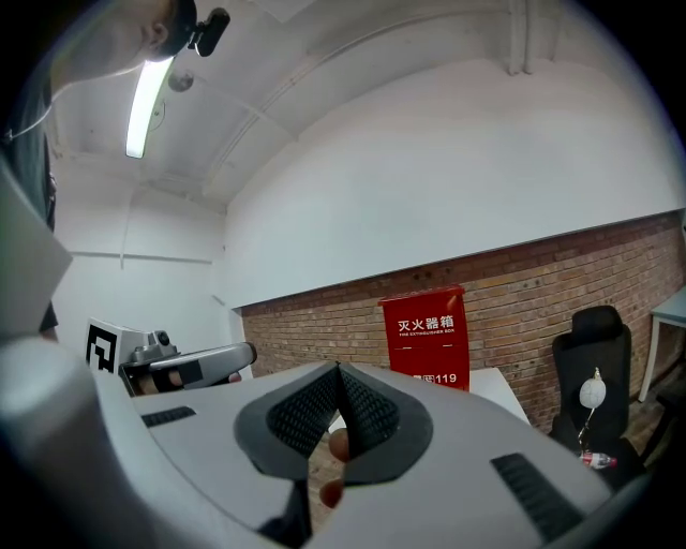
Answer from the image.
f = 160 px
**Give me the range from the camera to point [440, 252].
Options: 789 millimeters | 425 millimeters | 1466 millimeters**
789 millimeters

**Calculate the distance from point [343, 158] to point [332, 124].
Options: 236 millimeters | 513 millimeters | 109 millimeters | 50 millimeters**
513 millimeters

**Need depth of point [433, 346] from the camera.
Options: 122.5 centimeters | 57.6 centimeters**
57.6 centimeters

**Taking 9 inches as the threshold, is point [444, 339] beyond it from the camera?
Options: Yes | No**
Yes

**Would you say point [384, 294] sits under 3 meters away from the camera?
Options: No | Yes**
Yes

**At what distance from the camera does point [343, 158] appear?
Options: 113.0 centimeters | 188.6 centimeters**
113.0 centimeters

